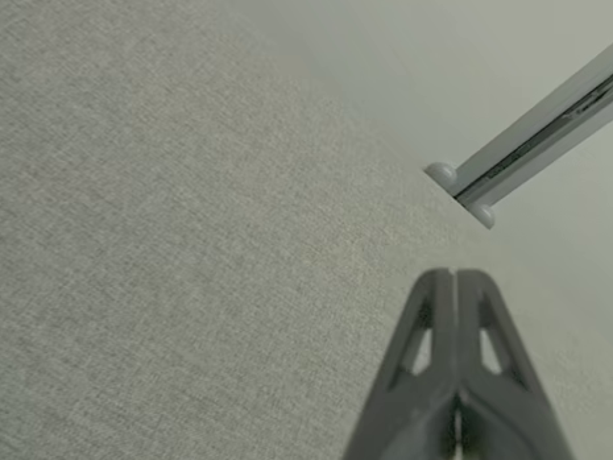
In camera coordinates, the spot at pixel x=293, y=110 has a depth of 38.9cm.
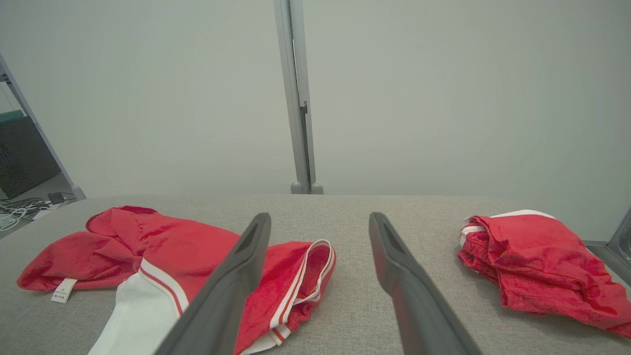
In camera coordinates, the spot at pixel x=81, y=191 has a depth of 102.0cm.
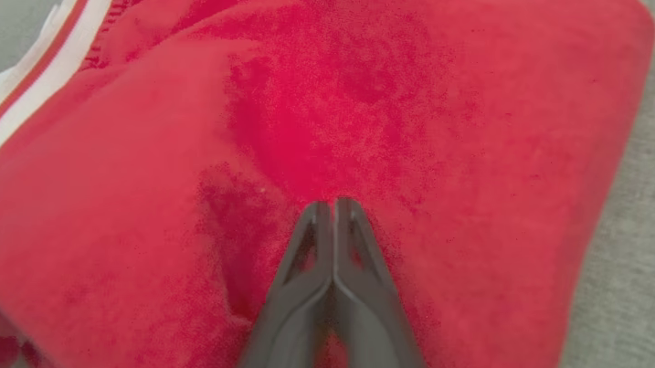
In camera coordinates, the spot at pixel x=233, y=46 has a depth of 13.1cm.
